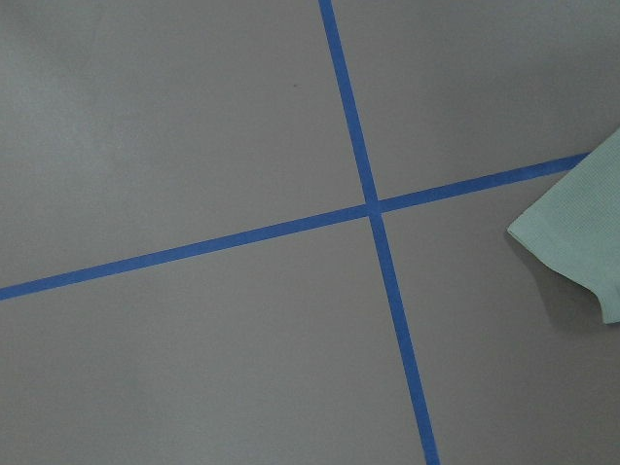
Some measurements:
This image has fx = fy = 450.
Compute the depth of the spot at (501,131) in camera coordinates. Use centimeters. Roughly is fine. I'd estimate 35 centimeters.
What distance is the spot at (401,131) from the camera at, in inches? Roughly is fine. 14 inches, roughly.
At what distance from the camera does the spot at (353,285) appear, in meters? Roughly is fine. It's 0.35 meters away.
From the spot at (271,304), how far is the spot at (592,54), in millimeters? It comes to 312 millimeters.
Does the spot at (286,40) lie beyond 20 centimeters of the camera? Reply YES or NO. YES
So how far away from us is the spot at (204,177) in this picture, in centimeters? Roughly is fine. Close to 37 centimeters.
